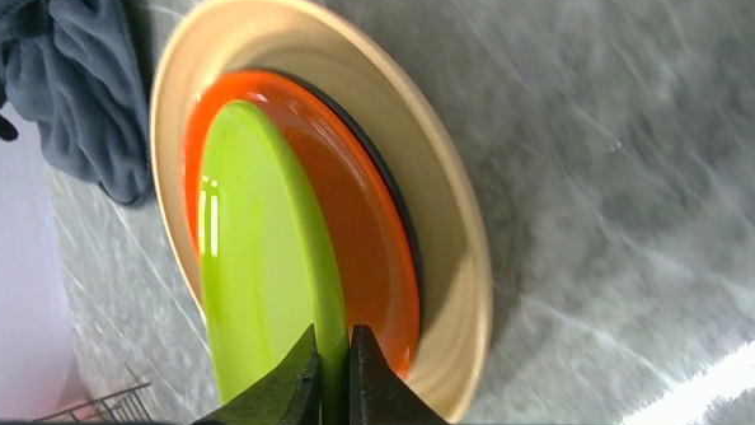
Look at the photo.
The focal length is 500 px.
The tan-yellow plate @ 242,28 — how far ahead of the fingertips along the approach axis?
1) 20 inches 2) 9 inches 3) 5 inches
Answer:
3
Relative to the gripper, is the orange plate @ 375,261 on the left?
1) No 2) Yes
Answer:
1
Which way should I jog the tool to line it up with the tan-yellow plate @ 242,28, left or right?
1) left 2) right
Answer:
1
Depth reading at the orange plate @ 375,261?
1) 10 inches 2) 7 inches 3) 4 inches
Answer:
2
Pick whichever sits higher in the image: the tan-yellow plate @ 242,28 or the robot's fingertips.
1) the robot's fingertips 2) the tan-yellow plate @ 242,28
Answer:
2
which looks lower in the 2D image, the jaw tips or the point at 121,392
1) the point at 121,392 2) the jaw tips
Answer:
1
